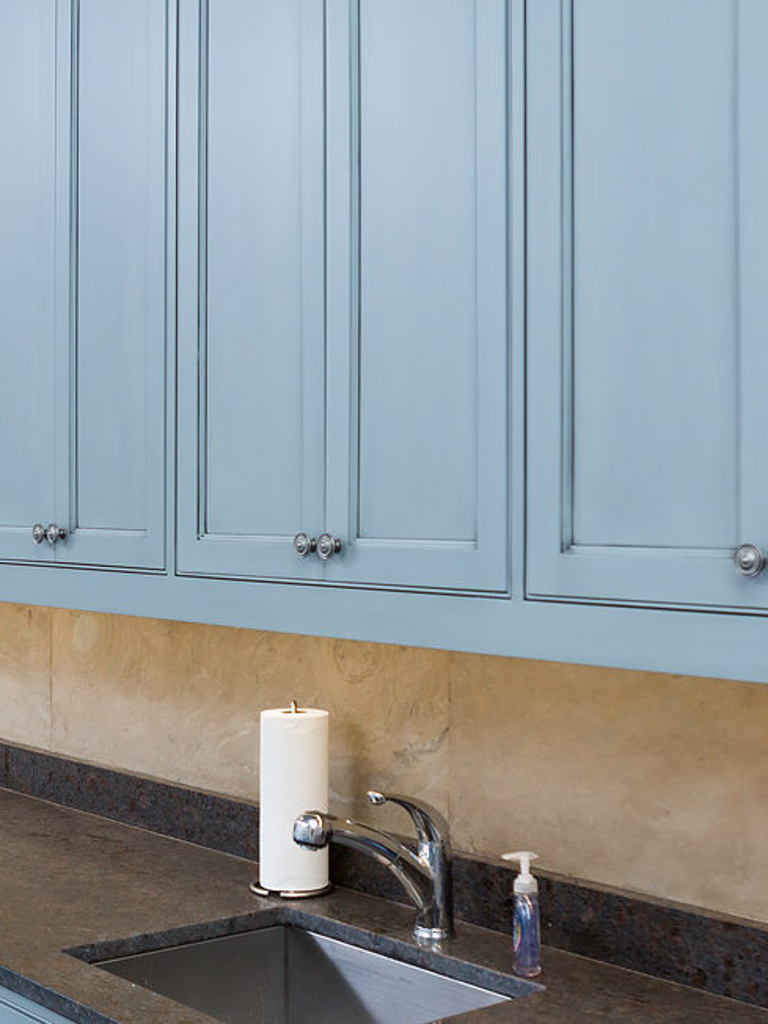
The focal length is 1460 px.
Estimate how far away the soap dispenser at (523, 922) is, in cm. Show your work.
Opposite edges: (518, 851), (530, 978)
Real size ≈ 15.9 cm
Apparent size = √((530 − 518)² + (978 − 851)²) = 128 px
Distance from the camera = focal length × real size ÷ apparent size = 1460 × 15.9 ÷ 128 = 181.4 cm
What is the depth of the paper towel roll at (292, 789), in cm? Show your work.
Opposite edges: (292, 704), (292, 898)
Real size ≈ 28.9 cm
Apparent size = 898 − 704 = 194 px
Distance from the camera = focal length × real size ÷ apparent size = 1460 × 28.9 ÷ 194 = 217.5 cm
